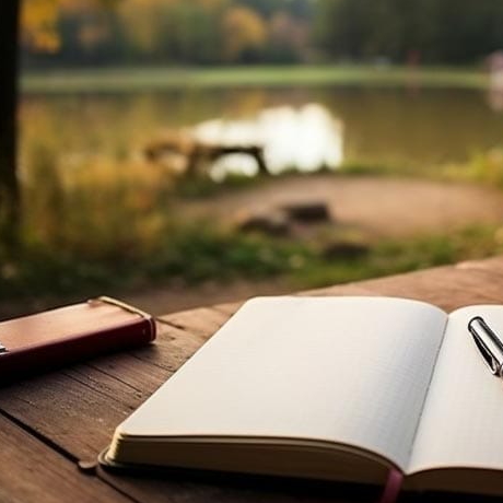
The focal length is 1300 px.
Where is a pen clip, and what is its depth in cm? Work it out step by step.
Pixel: (483, 348)
Endpoints: (470, 319), (496, 375)
Apparent size = √((496 - 470)² + (375 - 319)²) = 62 px
Real size ≈ 3.4 cm
Depth = focal length · real size / apparent size = 1300 · 3.4 / 62 = 71.3 cm
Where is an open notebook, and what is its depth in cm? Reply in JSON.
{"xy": [427, 406], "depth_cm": 67.7}
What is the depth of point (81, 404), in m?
0.718
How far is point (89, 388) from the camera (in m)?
0.741
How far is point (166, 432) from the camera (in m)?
0.638
